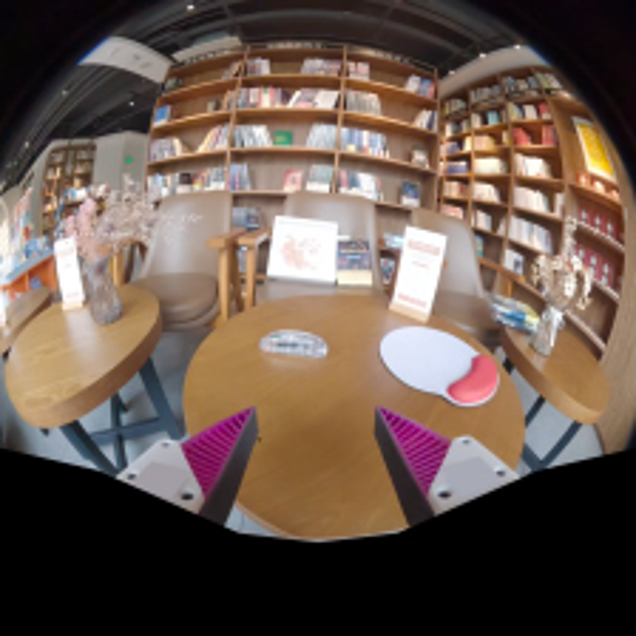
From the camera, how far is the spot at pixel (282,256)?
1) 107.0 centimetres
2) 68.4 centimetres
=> 1)
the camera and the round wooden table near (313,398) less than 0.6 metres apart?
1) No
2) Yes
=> 2)
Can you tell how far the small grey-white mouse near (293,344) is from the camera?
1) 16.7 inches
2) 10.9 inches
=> 1)
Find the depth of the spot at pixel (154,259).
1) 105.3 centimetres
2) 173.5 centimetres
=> 1)
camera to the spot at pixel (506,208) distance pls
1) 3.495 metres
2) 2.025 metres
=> 2)
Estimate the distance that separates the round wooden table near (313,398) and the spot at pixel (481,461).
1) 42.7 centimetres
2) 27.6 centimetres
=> 2)
